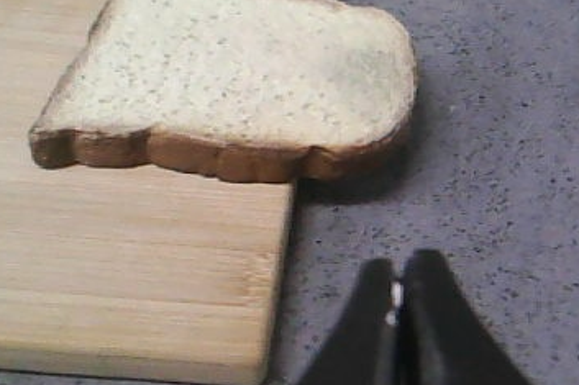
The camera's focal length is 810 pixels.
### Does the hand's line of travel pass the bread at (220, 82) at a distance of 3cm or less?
Nope

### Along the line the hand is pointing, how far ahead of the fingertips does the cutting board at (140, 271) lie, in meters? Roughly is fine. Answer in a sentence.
The forward offset of the cutting board at (140, 271) from the gripper's fingertips along the approach axis is 0.13m.

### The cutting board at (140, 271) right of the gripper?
Nope

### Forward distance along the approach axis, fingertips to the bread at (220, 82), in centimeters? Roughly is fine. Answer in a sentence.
The forward distance from the fingertips along the approach axis to the bread at (220, 82) is 20cm.

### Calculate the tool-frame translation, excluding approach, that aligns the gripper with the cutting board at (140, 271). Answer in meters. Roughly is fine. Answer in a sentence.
The alignment correction needed for the cutting board at (140, 271) in the tool frame is 0.09m left and 0.08m down.

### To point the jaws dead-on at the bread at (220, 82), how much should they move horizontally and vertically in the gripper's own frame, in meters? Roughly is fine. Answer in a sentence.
To line the gripper up with the bread at (220, 82) in its own frame, it should move 0.07m left and 0.04m down.

